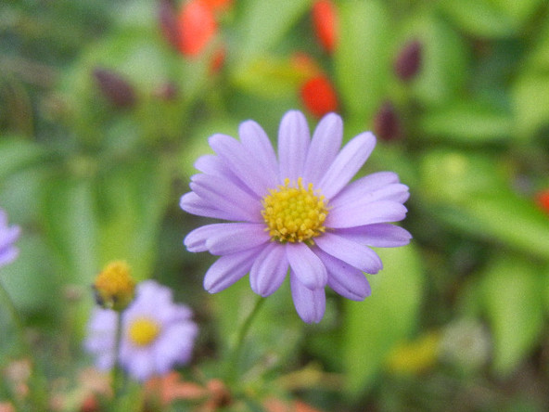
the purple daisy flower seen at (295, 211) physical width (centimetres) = 3
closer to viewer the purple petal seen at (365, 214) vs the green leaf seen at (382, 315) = purple petal
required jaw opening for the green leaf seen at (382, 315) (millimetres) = 15
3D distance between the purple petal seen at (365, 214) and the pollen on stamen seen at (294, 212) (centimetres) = 1
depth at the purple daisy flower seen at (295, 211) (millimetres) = 107
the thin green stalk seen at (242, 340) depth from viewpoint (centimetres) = 11
